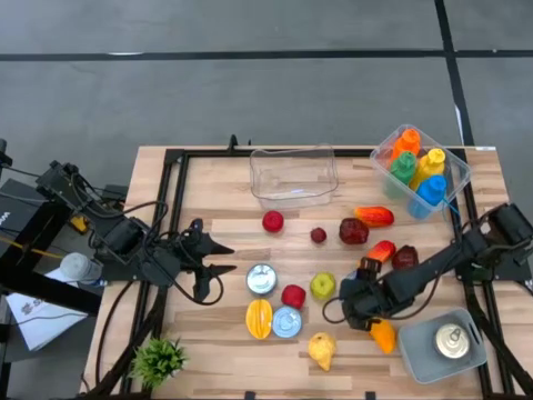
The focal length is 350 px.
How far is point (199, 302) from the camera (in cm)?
74.1
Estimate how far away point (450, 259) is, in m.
0.676
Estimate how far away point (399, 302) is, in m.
0.728
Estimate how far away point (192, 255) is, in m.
0.701
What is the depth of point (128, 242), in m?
0.678
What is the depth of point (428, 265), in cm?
70.3
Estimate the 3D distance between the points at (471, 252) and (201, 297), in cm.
52.9
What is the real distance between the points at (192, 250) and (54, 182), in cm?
31.1
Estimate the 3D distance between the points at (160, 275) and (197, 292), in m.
0.098
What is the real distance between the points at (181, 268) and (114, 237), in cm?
14.2
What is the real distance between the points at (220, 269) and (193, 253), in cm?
9.4
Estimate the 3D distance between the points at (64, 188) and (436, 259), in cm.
75.4
